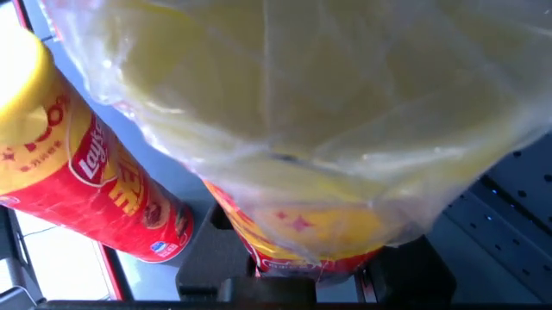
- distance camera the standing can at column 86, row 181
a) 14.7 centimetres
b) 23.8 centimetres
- a
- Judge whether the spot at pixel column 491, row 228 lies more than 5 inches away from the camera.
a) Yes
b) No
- a
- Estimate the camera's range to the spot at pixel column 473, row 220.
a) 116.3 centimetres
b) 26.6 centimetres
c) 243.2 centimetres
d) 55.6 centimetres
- b
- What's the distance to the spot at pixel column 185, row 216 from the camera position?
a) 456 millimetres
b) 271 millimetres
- b
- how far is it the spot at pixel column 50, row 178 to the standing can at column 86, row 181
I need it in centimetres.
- 1.8 centimetres
